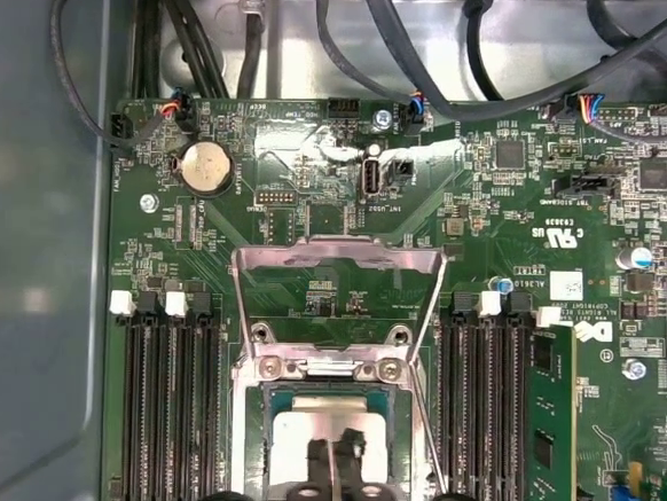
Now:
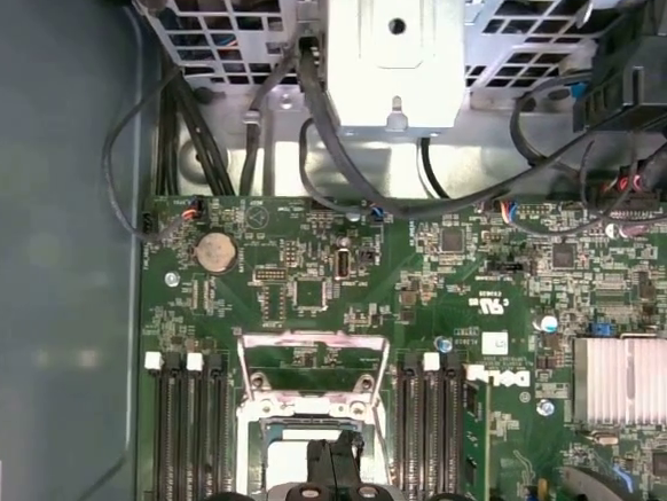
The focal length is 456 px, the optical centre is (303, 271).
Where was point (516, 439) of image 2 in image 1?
[595, 411]
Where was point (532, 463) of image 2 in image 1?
[617, 442]
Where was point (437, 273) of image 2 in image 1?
[490, 195]
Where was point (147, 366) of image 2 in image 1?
[113, 310]
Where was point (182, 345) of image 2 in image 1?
[162, 288]
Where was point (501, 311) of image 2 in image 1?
[574, 244]
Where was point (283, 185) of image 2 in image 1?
[291, 92]
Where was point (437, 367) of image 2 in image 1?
[497, 311]
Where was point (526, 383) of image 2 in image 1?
[608, 337]
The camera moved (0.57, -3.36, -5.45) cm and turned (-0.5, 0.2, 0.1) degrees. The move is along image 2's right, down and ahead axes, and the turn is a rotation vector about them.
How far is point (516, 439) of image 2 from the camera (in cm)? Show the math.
Match in image 1: (595, 411)
Lens distortion: small
Without the rotation = (595, 411) rotated by (0.5, -0.2, -0.1) degrees = (592, 406)
Parallax in x = 592 − 516 = 76 px
Pixels from centre = 592 − 303 = 289 px
Depth = (focal length × move right − pixels from centre × move ahead) / parallax = (456 × 0.57 − 289 × (-5.45)) / 76 = (259.92 − (-1575.05)) / 76 = 1834.97 / 76 = 24.1 cm
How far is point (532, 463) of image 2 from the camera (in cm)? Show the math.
Match in image 1: (617, 442)
Lens distortion: small
Without the rotation = (617, 442) rotated by (0.5, -0.2, -0.1) degrees = (614, 437)
Parallax in x = 614 − 532 = 82 px
Pixels from centre = 614 − 303 = 311 px
Depth = (focal length × move right − pixels from centre × move ahead) / parallax = (456 × 0.57 − 311 × (-5.45)) / 82 = (259.92 − (-1694.95)) / 82 = 1954.87 / 82 = 23.8 cm
